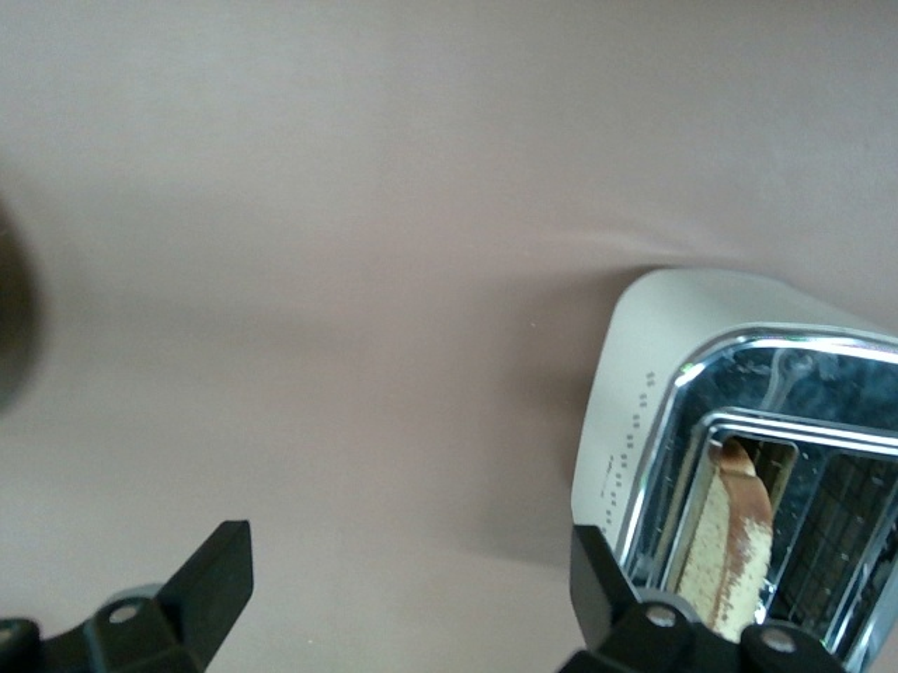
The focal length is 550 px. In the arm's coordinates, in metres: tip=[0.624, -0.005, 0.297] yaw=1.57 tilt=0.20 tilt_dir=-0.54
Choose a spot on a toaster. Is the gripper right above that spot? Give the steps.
Toaster: at (716, 358)
Where the gripper would land: (473, 308)
Offset right in the image ≈ 0.128 m
Offset up in the image ≈ 0.018 m (as if seen from straight overhead; perspective puts the point's pixel below the landing spot)
Image right, in the arm's axes = (cos(yaw), sin(yaw)) = (cos(1.57), sin(1.57)) = (0.001, 1.000)
Image up, in the arm's axes = (-sin(yaw), cos(yaw)) = (-1.000, 0.001)
Move = offset right × image right + offset up × image up = 0.128 × (0.001, 1.000) + 0.018 × (-1.000, 0.001) = (-0.018, 0.128) m
New position = tip + move = (0.624, -0.005) + (-0.018, 0.128) = (0.606, 0.123) m
Distance to move = √((-0.018)² + 0.128²) = 0.129 m
Lined up (within 0.02 m)? 0.129 ≥ 0.02, so no
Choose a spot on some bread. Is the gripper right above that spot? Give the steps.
Bread: at (727, 557)
Where the gripper would land: (473, 308)
Offset right in the image ≈ 0.129 m
Offset up in the image ≈ -0.066 m
Image right, in the arm's axes = (cos(yaw), sin(yaw)) = (cos(1.57), sin(1.57)) = (0.001, 1.000)
Image up, in the arm's axes = (-sin(yaw), cos(yaw)) = (-1.000, 0.001)
Move = offset right × image right + offset up × image up = 0.129 × (0.001, 1.000) + (-0.066) × (-1.000, 0.001) = (0.066, 0.129) m
New position = tip + move = (0.624, -0.005) + (0.066, 0.129) = (0.690, 0.124) m
Distance to move = √(0.066² + 0.129²) = 0.145 m
Lined up (within 0.02 m)? 0.145 ≥ 0.02, so no
